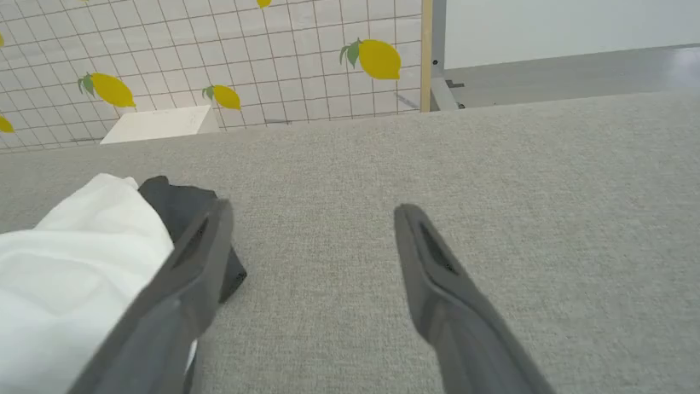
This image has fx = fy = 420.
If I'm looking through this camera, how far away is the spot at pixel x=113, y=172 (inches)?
13.7 in

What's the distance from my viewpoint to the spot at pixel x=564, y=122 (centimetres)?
35.4 cm

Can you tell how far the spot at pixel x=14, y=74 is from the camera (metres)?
0.840 m

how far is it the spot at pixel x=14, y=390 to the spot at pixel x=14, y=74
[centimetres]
99.2 cm

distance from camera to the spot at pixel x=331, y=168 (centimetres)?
32.2 cm

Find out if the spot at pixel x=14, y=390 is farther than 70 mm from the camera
Yes

